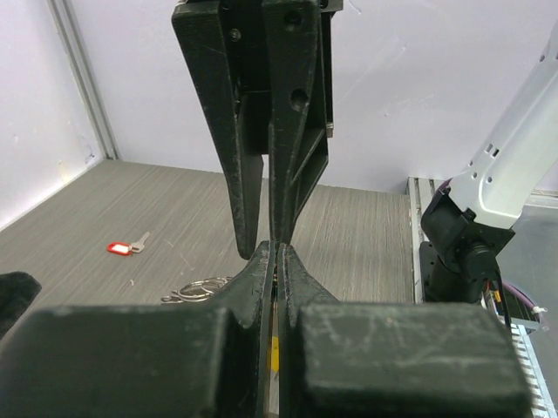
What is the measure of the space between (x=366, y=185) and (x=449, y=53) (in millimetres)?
293

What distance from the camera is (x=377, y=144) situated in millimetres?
693

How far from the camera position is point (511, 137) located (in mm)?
317

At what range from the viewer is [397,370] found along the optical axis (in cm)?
3.0

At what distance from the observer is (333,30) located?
59.4cm

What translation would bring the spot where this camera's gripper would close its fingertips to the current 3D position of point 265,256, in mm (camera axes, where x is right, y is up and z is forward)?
(-3, 1, -27)

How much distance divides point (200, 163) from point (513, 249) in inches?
25.76

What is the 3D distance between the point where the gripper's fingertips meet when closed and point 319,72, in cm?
9.0

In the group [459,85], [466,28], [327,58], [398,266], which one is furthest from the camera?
[459,85]

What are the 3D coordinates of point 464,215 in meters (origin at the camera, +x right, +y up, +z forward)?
(0.197, -0.005, 0.360)

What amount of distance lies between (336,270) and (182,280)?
228mm

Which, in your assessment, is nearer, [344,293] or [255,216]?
[255,216]

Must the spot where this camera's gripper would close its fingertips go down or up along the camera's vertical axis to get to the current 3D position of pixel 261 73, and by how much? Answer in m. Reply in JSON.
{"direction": "up", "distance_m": 0.087}

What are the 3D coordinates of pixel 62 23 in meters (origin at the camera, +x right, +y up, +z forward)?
(-0.442, 0.383, 0.688)

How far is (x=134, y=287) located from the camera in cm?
49.3

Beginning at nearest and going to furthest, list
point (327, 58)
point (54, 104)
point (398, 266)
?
1. point (327, 58)
2. point (398, 266)
3. point (54, 104)

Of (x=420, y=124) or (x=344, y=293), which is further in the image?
(x=420, y=124)

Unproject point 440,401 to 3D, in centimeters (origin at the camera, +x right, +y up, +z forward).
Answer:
(1.4, -1.6, 2.9)

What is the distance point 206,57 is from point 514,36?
0.60m

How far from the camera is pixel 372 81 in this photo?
2.057 feet

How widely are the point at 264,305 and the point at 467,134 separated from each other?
0.68 metres

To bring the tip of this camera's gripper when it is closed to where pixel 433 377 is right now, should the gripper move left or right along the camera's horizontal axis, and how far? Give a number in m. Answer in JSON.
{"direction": "right", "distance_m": 0.016}

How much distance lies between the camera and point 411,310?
34 millimetres

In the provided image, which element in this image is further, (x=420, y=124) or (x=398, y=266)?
(x=420, y=124)

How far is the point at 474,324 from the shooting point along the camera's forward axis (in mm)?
33

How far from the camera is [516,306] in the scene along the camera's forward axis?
438 mm

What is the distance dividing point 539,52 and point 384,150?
286 mm
